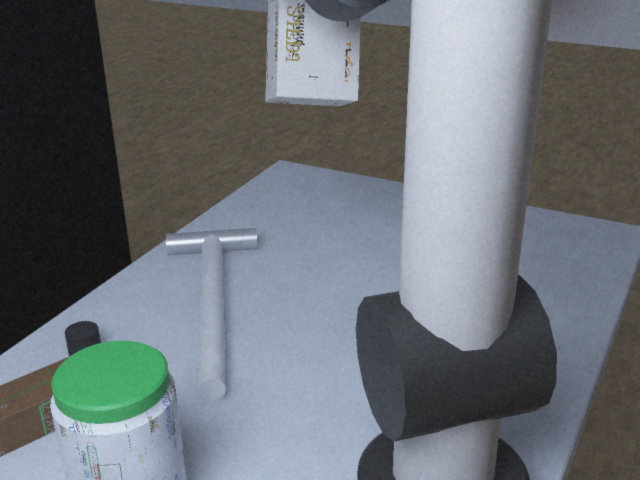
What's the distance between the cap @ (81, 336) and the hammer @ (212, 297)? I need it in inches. 5.6 inches.
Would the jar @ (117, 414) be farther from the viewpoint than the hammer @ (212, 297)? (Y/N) N.
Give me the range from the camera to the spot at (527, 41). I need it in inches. 17.6 inches.
